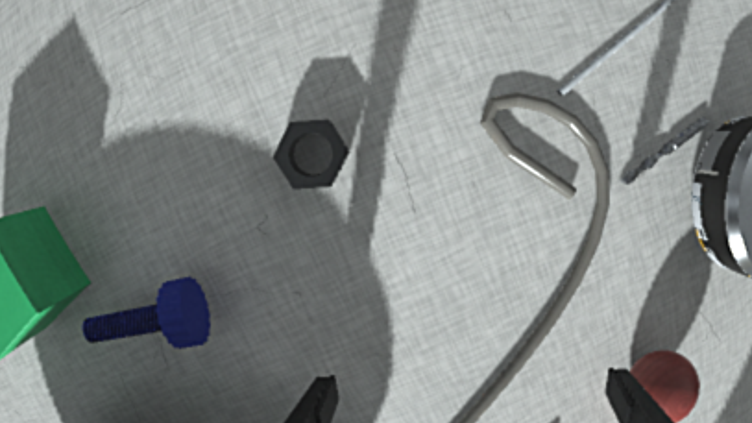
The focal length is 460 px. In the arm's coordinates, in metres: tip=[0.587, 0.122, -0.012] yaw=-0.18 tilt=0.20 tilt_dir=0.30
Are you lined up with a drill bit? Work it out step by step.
Drill bit: pixel (666, 148)
Spot straight below the gripper: (457, 352)
Offset right in the image ~ 0.103 m
Offset up in the image ~ 0.091 m
Image right, in the arm's axes = (cos(yaw), sin(yaw)) = (cos(-0.18), sin(-0.18)) = (0.984, -0.179)
Image up, in the arm's axes = (-sin(yaw), cos(yaw)) = (0.179, 0.984)
Move = offset right * image right + offset up * image up = 0.103 * (0.984, -0.179) + 0.091 * (0.179, 0.984) = (0.118, 0.071) m
Goal = tip + move = (0.587, 0.122) + (0.118, 0.071) = (0.705, 0.193) m
Length of the move = sqrt(0.118**2 + 0.071**2) = 0.138 m
Lined up (within 0.02 m)? 0.138 >= 0.02, so no
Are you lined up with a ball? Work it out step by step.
Ball: pixel (669, 381)
Spot straight below the gripper: (457, 352)
Offset right in the image ~ 0.095 m
Offset up in the image ~ -0.015 m
Image right, in the arm's axes = (cos(yaw), sin(yaw)) = (cos(-0.18), sin(-0.18)) = (0.984, -0.179)
Image up, in the arm's axes = (-sin(yaw), cos(yaw)) = (0.179, 0.984)
Move = offset right * image right + offset up * image up = 0.095 * (0.984, -0.179) + (-0.015) * (0.179, 0.984) = (0.091, -0.032) m
Goal = tip + move = (0.587, 0.122) + (0.091, -0.032) = (0.678, 0.090) m
Length of the move = sqrt(0.091**2 + (-0.032)**2) = 0.096 m
Lined up (within 0.02 m)? 0.096 >= 0.02, so no
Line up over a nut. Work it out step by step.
Nut: pixel (287, 154)
Spot straight below the gripper: (457, 352)
Offset right in the image ~ -0.066 m
Offset up in the image ~ 0.092 m
Image right, in the arm's axes = (cos(yaw), sin(yaw)) = (cos(-0.18), sin(-0.18)) = (0.984, -0.179)
Image up, in the arm's axes = (-sin(yaw), cos(yaw)) = (0.179, 0.984)
Move = offset right * image right + offset up * image up = -0.066 * (0.984, -0.179) + 0.092 * (0.179, 0.984) = (-0.048, 0.102) m
Goal = tip + move = (0.587, 0.122) + (-0.048, 0.102) = (0.539, 0.224) m
Length of the move = sqrt((-0.048)**2 + 0.102**2) = 0.113 m
Lined up before the move (within 0.02 m)? 0.113 >= 0.02, so no
